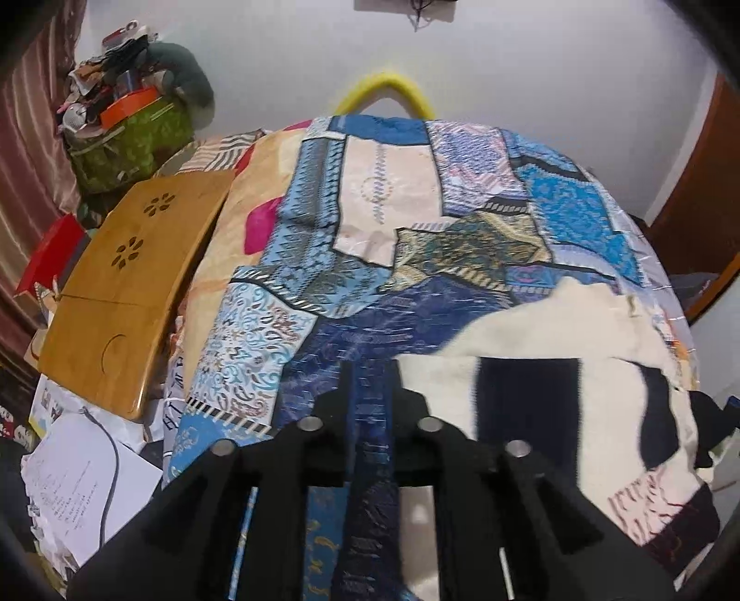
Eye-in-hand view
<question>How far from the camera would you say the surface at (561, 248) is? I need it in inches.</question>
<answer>12.8</answer>
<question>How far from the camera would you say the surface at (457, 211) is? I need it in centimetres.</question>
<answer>43.3</answer>
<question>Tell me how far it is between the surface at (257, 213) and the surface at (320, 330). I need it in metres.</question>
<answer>0.227</answer>
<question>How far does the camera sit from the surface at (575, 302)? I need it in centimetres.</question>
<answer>23.2</answer>
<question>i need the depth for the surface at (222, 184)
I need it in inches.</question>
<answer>19.2</answer>
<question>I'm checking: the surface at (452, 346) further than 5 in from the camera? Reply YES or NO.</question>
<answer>YES.</answer>
